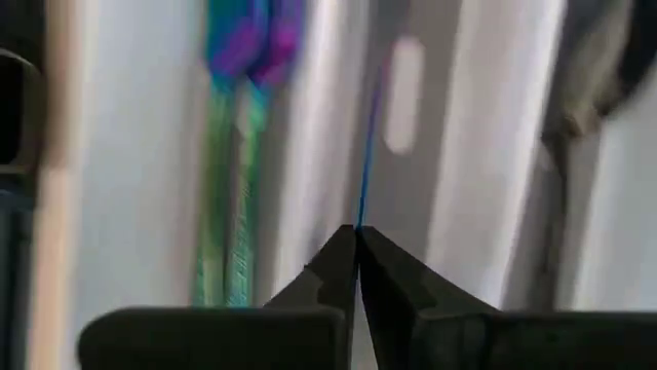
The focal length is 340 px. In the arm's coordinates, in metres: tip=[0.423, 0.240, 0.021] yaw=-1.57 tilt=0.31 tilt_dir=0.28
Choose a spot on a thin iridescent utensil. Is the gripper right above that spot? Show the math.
Thin iridescent utensil: pixel (366, 155)
Going straight down, the gripper lands at: (360, 232)
Error right in the image ≈ 0.002 m
Error up in the image ≈ 0.028 m
Image right, in the arm's axes = (cos(yaw), sin(yaw)) = (cos(-1.57), sin(-1.57)) = (0.001, -1.000)
Image up, in the arm's axes = (-sin(yaw), cos(yaw)) = (1.000, 0.001)
Move = error right × image right + error up × image up = 0.002 × (0.001, -1.000) + 0.028 × (1.000, 0.001) = (0.028, -0.002) m
New position = tip + move = (0.423, 0.240) + (0.028, -0.002) = (0.451, 0.238) m
Distance to move = √(0.028² + (-0.002)²) = 0.028 m
Lined up (within 0.02 m)? 0.028 ≥ 0.02, so no
